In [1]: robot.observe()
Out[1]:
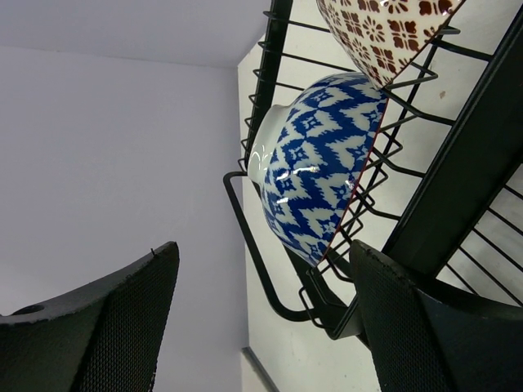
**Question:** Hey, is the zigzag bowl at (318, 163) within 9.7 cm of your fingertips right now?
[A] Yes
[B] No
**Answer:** A

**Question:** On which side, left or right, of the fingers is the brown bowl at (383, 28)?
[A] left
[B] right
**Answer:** B

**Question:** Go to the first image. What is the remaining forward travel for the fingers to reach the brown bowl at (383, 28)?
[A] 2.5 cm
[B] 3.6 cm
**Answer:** A

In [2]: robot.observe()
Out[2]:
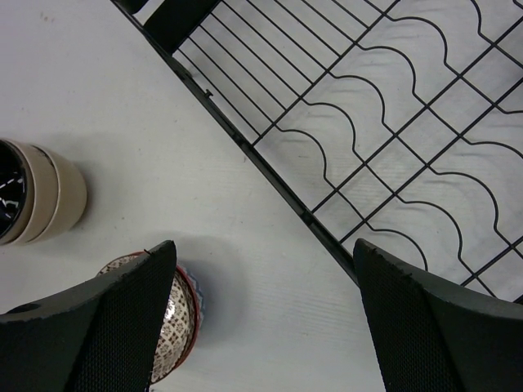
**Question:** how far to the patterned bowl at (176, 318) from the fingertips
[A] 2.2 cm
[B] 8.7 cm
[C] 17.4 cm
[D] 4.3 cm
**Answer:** C

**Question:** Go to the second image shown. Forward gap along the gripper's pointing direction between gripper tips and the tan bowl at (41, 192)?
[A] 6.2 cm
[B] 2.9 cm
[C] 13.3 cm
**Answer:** C

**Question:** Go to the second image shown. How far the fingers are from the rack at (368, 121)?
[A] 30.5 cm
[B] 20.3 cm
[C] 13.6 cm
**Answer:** B

